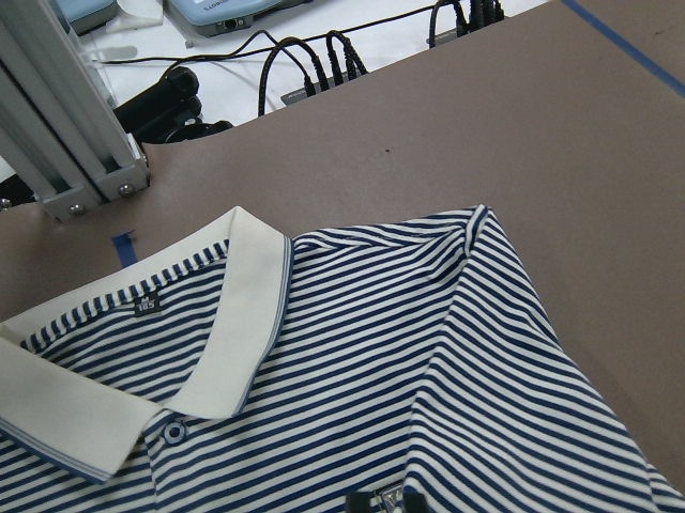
(1) Which is closest to the camera between pixel (406, 331) and pixel (612, 30)?
Solution: pixel (406, 331)
(2) Which has the larger distance to the camera, pixel (366, 389) or pixel (442, 40)?
Solution: pixel (442, 40)
(3) Tell me the distance between pixel (406, 331) and pixel (360, 446). In inches, please. Just the number.
Solution: 2.6
(4) Pixel (360, 446) — depth in inches? Just the number.
Solution: 9.6
(5) Need depth of pixel (612, 257) from the camera. In inches, please. Just the number.
Solution: 11.5
(6) Could you estimate how far pixel (410, 355) is from the camera in inches? Just the number.
Solution: 10.4
(7) I'm wondering how far pixel (442, 40) is from pixel (410, 355). In inches, please. Just the number.
Solution: 15.6
